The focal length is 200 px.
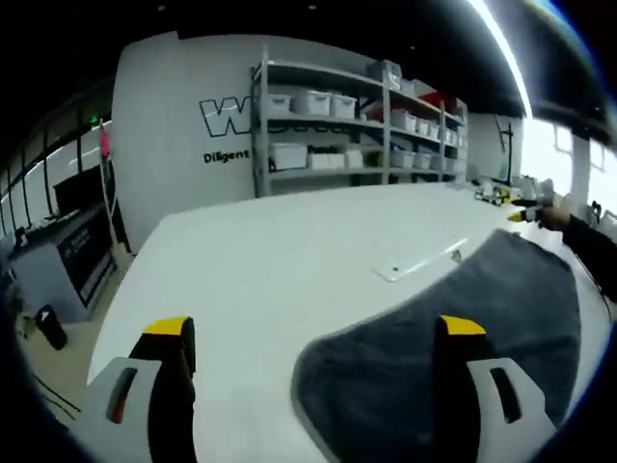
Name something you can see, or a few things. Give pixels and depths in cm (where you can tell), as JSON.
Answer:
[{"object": "white table", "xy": [289, 260], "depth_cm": 35.4}, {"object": "dark grey towel", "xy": [395, 367], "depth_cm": 15.5}, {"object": "dark sleeve", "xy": [583, 241]}]

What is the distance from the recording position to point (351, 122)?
1952 millimetres

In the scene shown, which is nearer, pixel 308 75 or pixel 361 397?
pixel 361 397

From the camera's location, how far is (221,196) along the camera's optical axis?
7.231ft

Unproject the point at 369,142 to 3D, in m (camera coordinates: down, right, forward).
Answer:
(-1.352, 0.882, 2.867)

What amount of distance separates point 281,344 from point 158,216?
2454 mm

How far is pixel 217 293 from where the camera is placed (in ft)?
0.872

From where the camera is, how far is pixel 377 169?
93.08 inches

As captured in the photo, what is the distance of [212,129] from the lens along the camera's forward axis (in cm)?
191.1

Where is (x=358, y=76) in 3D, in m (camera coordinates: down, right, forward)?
(-1.717, 0.512, 1.784)

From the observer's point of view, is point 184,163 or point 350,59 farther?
point 350,59

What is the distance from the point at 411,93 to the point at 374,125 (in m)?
1.131

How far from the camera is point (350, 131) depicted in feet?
8.869

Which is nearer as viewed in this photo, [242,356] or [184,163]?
[242,356]

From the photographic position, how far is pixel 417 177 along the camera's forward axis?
3.386 meters

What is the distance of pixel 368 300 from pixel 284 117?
184.2 centimetres

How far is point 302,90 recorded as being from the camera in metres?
2.122

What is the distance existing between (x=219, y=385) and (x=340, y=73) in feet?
7.939
